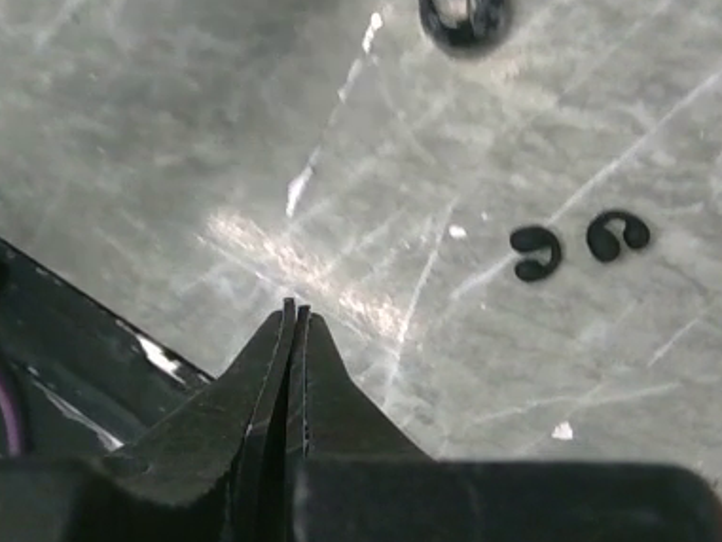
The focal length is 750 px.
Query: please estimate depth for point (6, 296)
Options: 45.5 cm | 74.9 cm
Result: 45.5 cm
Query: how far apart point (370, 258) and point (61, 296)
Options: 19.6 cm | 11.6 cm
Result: 19.6 cm
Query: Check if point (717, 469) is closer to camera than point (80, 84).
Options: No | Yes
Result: Yes
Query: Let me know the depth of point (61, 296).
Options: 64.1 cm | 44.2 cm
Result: 44.2 cm
